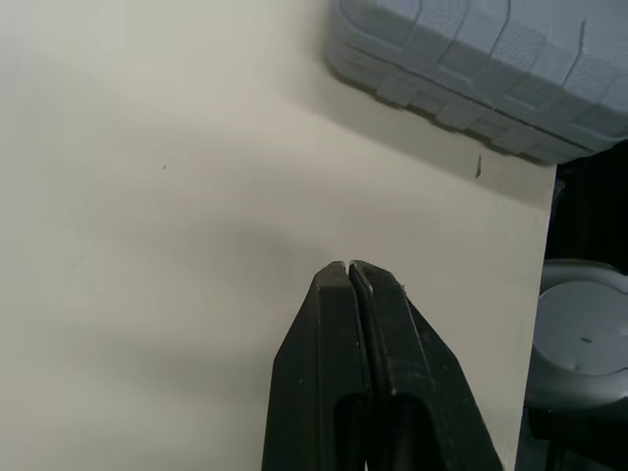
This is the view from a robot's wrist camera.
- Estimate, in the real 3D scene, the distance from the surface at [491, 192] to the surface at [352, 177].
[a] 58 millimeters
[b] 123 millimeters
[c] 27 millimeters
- [a]
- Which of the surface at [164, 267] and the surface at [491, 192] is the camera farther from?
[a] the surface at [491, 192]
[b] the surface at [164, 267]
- [a]
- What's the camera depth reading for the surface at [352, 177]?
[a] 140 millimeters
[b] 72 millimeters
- [a]
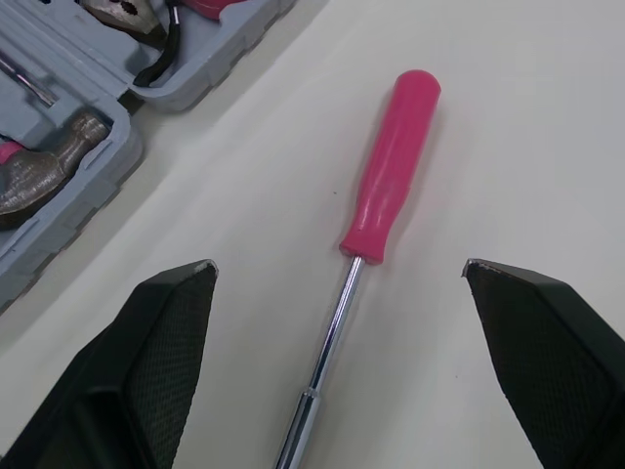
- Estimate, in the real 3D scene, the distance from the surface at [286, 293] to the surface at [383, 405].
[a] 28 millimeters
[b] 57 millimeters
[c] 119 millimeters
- [b]
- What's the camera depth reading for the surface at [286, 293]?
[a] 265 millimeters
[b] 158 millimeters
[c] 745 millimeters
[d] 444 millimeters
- [b]
